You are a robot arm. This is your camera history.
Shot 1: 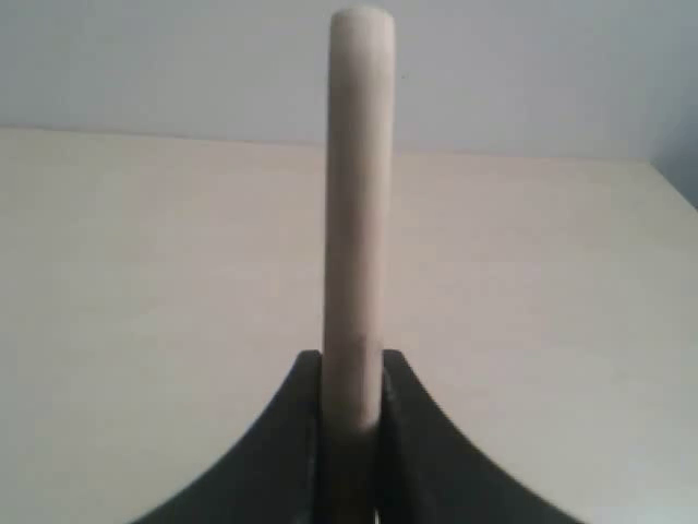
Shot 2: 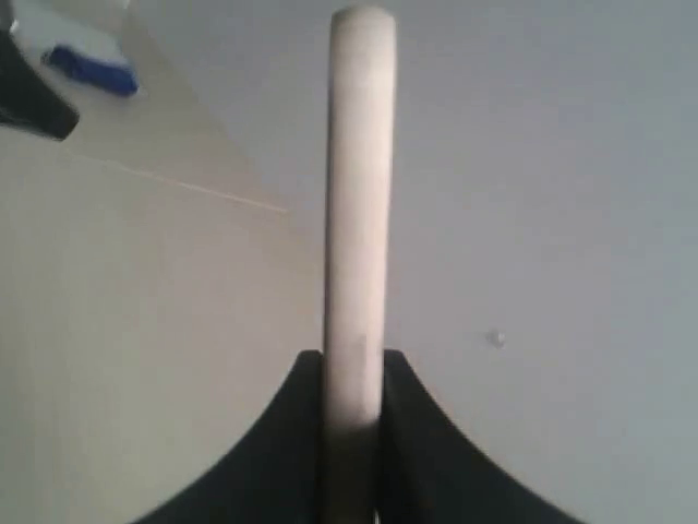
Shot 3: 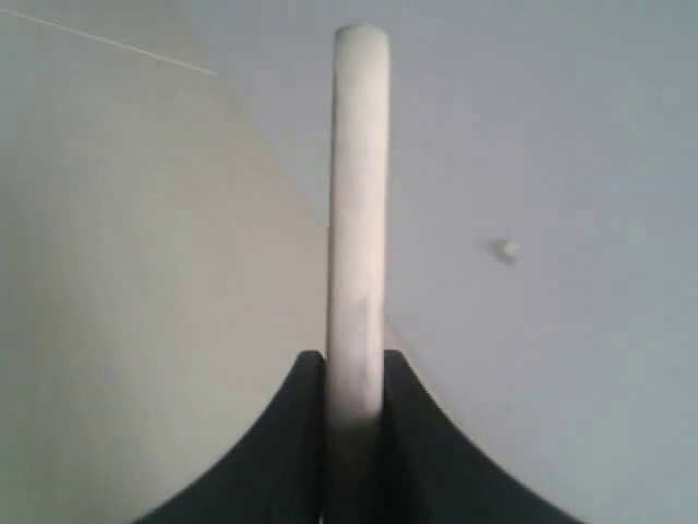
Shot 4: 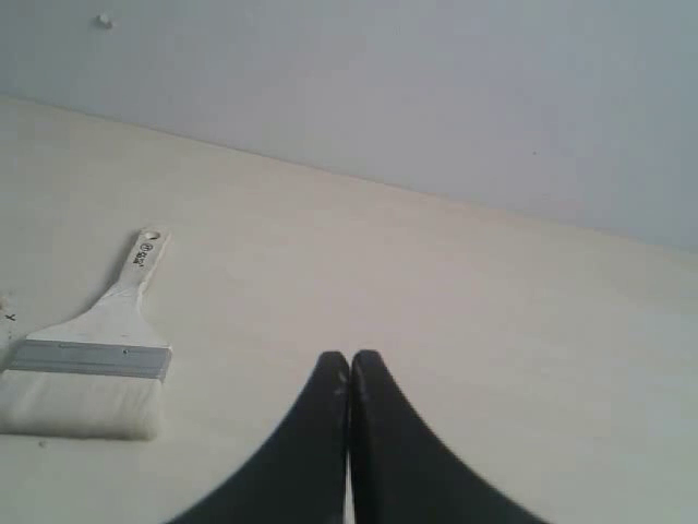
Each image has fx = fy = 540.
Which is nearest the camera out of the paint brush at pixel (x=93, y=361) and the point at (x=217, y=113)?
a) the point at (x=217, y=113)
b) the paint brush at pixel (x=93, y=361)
b) the paint brush at pixel (x=93, y=361)
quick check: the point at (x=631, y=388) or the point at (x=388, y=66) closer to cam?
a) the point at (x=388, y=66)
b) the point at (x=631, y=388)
b) the point at (x=631, y=388)
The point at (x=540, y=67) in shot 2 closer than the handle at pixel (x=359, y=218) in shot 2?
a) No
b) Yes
a) No
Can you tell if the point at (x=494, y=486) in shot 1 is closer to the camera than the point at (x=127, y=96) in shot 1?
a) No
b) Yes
b) Yes
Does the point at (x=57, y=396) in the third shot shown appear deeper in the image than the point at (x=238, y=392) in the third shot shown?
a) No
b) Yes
a) No
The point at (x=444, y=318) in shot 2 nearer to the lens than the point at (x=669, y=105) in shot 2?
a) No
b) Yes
a) No
